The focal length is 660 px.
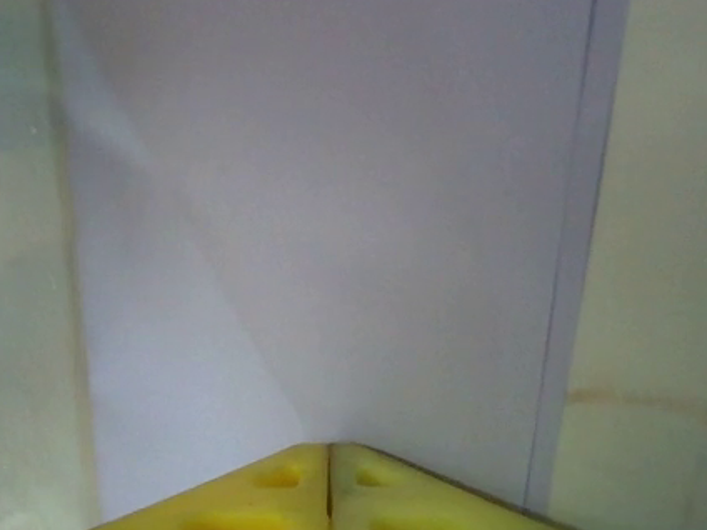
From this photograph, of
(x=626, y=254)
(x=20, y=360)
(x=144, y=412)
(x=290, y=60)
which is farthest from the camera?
(x=20, y=360)

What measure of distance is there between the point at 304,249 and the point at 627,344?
43 millimetres

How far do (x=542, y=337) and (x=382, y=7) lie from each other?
0.040 meters

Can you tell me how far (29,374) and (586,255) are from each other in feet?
0.521

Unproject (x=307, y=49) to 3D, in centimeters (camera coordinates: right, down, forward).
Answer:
(-0.6, -2.7, 8.0)

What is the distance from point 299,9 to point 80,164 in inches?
2.65

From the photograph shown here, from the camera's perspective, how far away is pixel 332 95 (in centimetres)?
8.0

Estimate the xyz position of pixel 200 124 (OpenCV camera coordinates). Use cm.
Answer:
(-2.3, -2.1, 9.8)

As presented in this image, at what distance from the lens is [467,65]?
67mm

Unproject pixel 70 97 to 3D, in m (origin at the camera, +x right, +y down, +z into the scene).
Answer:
(-0.054, -0.032, 0.122)

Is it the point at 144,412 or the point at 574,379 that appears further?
the point at 144,412

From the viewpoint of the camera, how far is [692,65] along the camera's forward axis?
5.4cm

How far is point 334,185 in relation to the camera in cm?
8.3

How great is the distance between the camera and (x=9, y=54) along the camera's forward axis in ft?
0.443

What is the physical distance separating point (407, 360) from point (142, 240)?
0.059 metres

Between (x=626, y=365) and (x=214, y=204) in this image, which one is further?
(x=214, y=204)

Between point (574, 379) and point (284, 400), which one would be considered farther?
point (284, 400)

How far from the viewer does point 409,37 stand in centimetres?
7.1

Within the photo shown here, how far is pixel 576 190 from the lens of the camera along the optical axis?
0.063 metres

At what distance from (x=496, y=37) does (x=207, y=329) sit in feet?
0.227

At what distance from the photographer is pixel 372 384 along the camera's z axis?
8.8 centimetres

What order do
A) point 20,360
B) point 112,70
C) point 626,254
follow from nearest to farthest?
point 626,254 → point 112,70 → point 20,360

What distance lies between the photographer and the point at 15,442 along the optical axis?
19.7cm
